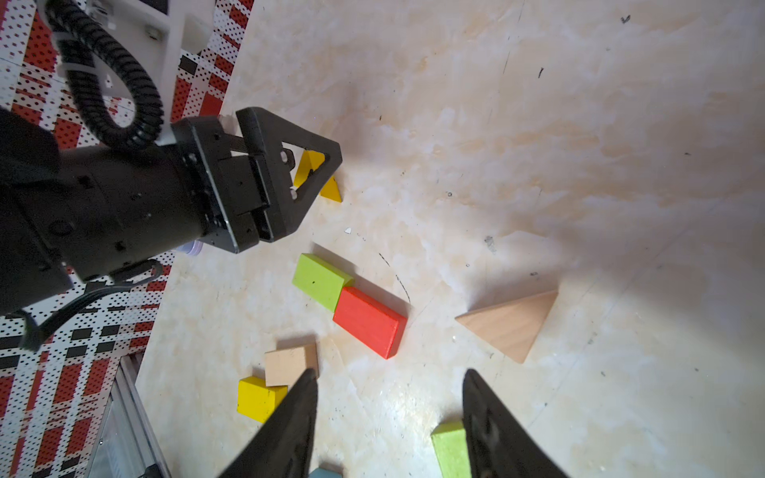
Prompt: Which way would a fan aimed from the tan triangle at the yellow block at pixel (259, 400) push the air, right or left as seen by the camera?
[A] left
[B] right
Response: [A] left

Prompt: If the lens is focused on the red block at pixel (365, 317), should I tell the photographer to turn the focus farther or nearer to sharpen the tan triangle?
[A] farther
[B] nearer
Response: [B] nearer

Prompt: If a cloth is pulled across the picture starting from the left edge, which gets covered first: the tan triangle or the red block at pixel (365, 317)?
[A] the red block
[B] the tan triangle
Response: [A] the red block

Prompt: If I tell someone to run a cable straight from the camera to one object, which needs more cable, the tan triangle or the yellow block at pixel (259, 400)?
[A] the tan triangle
[B] the yellow block
Response: [B] the yellow block

Prompt: Trimming the picture strip by strip from its top, does the yellow block at pixel (259, 400) survive longer than the tan triangle?
[A] yes
[B] no
Response: [A] yes

Prompt: In photo terms, if a rope tied to the yellow block at pixel (259, 400) is pulled leftwards, does the yellow block at pixel (259, 400) move toward the centre or away from the centre?
[A] toward the centre
[B] away from the centre
Response: [B] away from the centre

